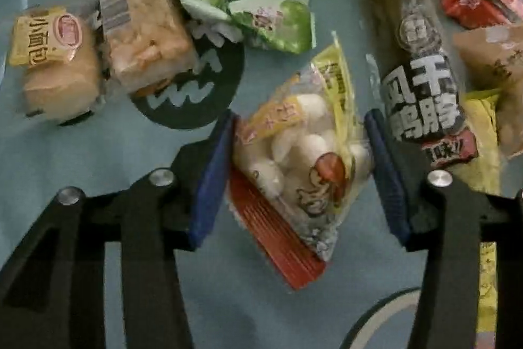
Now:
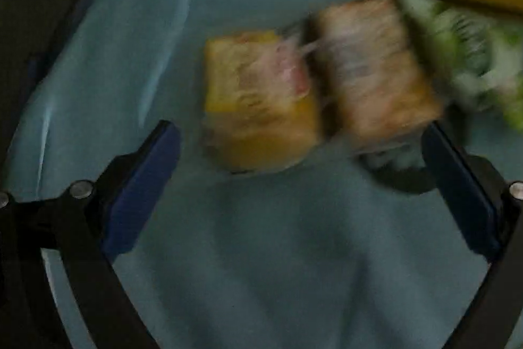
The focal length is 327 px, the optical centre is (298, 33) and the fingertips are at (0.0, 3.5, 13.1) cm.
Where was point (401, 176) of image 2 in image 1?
[178, 112]
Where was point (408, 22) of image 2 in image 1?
out of view
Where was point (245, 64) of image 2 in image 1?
[36, 28]
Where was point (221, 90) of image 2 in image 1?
[18, 49]
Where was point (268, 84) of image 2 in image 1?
[49, 40]
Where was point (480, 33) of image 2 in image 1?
out of view
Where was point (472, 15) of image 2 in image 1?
out of view
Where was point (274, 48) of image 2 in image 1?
[60, 15]
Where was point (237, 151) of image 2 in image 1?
[30, 95]
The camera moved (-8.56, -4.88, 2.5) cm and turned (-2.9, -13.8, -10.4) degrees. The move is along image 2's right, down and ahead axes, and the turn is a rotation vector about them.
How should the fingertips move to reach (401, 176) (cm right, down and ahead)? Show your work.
Same point in image 1: (178, 112)
Lens distortion: too large to triangulate
Depth by eye ≈ 15.4 cm
Right of the camera ≈ 5.4 cm
Down from the camera ≈ 7.5 cm
Offset = (right, down, depth) - fingertips = (5.4, 7.5, 15.4) - (0.0, 3.5, 13.1) = (5.4, 4.0, 2.3) cm
Is that point where the fingertips would close? no
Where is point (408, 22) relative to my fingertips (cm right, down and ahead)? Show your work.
Same point in image 1: out of view, so can't triangulate
Depth by eye ≈ 17.5 cm
Right of the camera ≈ 6.1 cm
Down from the camera ≈ -0.6 cm
Offset = (right, down, depth) - fingertips = (6.1, -0.6, 17.5) - (0.0, 3.5, 13.1) = (6.1, -4.1, 4.4) cm
Is that point where the fingertips would close? no
